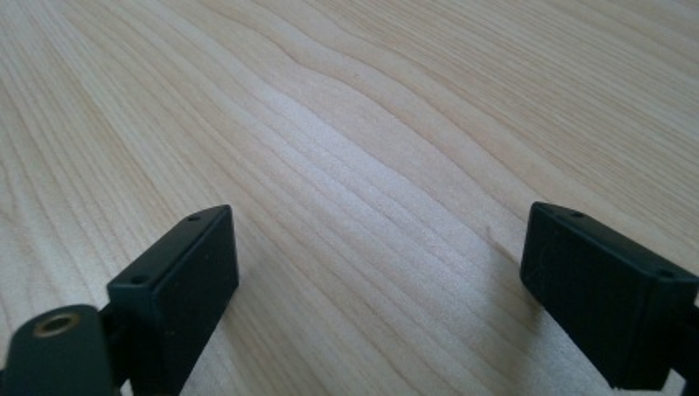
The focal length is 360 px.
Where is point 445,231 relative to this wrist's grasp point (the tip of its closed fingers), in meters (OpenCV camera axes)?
(0.021, 0.002, -0.004)

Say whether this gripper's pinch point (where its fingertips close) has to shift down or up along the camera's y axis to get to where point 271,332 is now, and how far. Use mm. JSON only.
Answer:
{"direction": "down", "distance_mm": 27}

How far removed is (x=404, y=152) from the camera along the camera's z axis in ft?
0.40

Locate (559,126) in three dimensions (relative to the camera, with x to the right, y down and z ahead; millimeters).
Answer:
(76, -26, 128)

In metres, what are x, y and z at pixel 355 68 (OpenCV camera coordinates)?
(0.003, -0.051, 0.140)

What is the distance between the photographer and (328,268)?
10.3 cm

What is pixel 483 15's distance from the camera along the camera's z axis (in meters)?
0.16

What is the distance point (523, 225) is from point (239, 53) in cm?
12.3

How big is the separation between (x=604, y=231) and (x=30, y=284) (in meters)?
0.14

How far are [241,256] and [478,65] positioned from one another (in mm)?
115

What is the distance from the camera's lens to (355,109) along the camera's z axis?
0.428 ft

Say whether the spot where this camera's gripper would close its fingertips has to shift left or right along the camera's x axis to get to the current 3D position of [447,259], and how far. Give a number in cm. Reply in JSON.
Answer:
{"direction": "right", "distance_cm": 2.0}

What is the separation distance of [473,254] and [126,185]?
111mm

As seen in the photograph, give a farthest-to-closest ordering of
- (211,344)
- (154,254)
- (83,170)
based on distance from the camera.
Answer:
(83,170), (211,344), (154,254)

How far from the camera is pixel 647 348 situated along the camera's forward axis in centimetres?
6.0

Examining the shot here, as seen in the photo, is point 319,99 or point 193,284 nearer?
point 193,284

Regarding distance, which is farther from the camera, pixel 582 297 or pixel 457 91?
pixel 457 91

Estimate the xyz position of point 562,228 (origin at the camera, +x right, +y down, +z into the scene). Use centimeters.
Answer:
(4.6, 0.6, 7.6)

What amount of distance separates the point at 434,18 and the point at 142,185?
13.4cm

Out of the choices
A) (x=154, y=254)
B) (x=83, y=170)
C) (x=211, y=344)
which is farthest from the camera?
(x=83, y=170)

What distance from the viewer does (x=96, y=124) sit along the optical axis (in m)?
0.13

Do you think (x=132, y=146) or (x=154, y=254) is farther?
(x=132, y=146)

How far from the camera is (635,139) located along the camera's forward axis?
0.411 feet

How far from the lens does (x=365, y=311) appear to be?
97 millimetres

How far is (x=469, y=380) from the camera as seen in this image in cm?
8.9

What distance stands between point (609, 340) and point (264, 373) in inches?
2.96

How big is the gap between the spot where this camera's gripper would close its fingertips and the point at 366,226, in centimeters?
0.5
